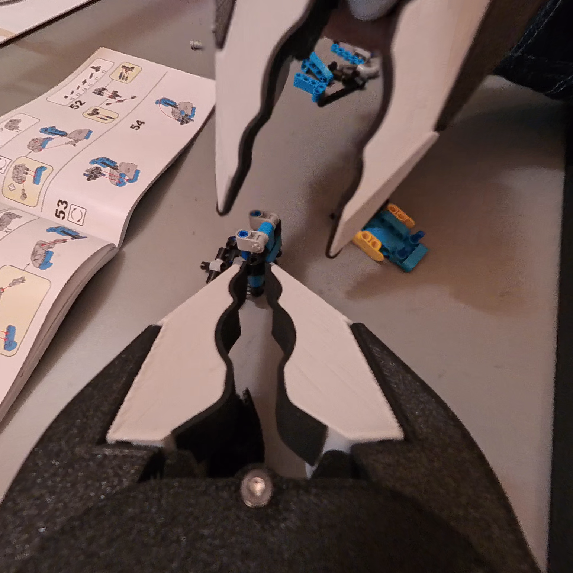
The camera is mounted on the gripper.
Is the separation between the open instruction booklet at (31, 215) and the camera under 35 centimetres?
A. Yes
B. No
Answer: A.
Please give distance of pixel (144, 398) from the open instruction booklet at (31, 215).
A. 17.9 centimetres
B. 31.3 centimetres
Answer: A.
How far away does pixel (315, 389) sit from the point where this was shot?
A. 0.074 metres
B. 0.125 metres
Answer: A.
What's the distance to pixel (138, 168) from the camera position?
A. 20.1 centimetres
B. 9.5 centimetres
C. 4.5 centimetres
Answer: A.
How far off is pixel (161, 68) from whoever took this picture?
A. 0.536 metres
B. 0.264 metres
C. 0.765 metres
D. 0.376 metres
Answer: B.
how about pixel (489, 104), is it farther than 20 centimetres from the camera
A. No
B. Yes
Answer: B.
